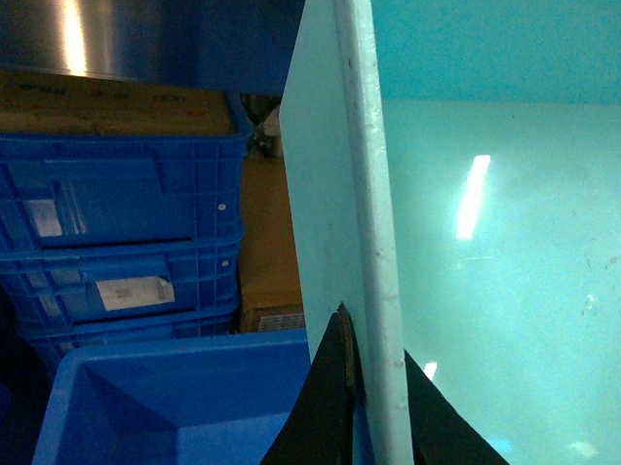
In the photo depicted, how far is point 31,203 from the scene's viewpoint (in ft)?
1.452

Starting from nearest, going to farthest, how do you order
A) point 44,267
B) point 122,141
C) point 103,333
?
point 122,141, point 44,267, point 103,333

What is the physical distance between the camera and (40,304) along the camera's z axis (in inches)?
20.85

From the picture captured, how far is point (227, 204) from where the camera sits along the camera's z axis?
516mm

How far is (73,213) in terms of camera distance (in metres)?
0.463

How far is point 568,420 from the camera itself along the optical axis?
0.175 m

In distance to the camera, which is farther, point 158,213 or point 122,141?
point 158,213

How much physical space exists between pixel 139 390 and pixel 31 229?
0.225 metres

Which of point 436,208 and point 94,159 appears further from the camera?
point 94,159

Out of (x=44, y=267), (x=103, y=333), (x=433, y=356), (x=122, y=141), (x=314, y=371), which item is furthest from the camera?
(x=103, y=333)

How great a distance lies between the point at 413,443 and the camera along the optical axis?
61 millimetres

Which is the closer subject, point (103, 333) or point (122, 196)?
point (122, 196)

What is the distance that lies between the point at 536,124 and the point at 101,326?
60.1 cm

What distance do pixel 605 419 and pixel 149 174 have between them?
1.444 feet

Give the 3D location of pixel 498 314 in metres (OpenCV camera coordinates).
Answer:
(0.084, 0.037, 0.174)

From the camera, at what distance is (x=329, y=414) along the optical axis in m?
0.065

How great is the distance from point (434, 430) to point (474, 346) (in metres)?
0.121

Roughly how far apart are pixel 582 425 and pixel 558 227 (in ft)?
0.302

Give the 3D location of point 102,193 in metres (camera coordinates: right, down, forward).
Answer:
(-0.237, -0.044, 0.457)

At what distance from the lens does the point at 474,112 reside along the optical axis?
186 mm

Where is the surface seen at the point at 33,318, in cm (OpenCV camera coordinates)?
(-37.7, 11.7, 54.3)

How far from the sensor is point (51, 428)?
325mm
